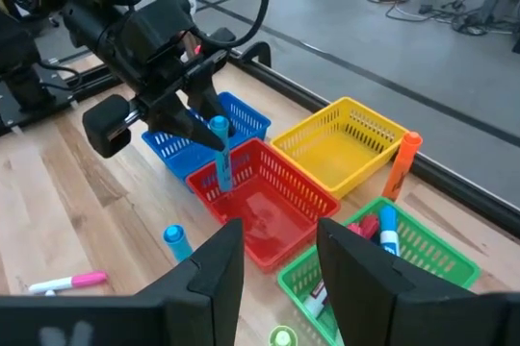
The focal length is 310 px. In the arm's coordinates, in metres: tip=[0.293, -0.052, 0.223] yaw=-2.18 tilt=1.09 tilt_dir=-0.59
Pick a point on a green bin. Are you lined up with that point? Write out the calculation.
Green bin: pixel (424, 252)
Going straight down, the gripper lands: below the picture
Error right in the picture ≈ 0.157 m
Error up in the picture ≈ 0.091 m
Picture right, in the arm's axes = (cos(yaw), sin(yaw)) = (cos(-2.18), sin(-2.18)) = (-0.572, -0.820)
Picture up, in the arm's axes = (-sin(yaw), cos(yaw)) = (0.820, -0.572)
Move = error right × picture right + error up × picture up = 0.157 × (-0.572, -0.820) + 0.091 × (0.820, -0.572) = (-0.015, -0.181) m
Target = tip + move = (0.293, -0.052) + (-0.015, -0.181) = (0.278, -0.233) m
Distance to move = √((-0.015)² + (-0.181)²) = 0.182 m
Lined up (within 0.02 m)? 0.182 ≥ 0.02, so no
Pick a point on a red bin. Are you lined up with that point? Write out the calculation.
Red bin: pixel (264, 208)
Going straight down, the gripper lands: below the picture
Error right in the picture ≈ -0.005 m
Error up in the picture ≈ 0.180 m
Picture right, in the arm's axes = (cos(yaw), sin(yaw)) = (cos(-2.18), sin(-2.18)) = (-0.572, -0.820)
Picture up, in the arm's axes = (-sin(yaw), cos(yaw)) = (0.820, -0.572)
Move = error right × picture right + error up × picture up = -0.005 × (-0.572, -0.820) + 0.180 × (0.820, -0.572) = (0.150, -0.099) m
Target = tip + move = (0.293, -0.052) + (0.150, -0.099) = (0.443, -0.151) m
Distance to move = √(0.150² + (-0.099)²) = 0.180 m
Lined up (within 0.02 m)? 0.180 ≥ 0.02, so no
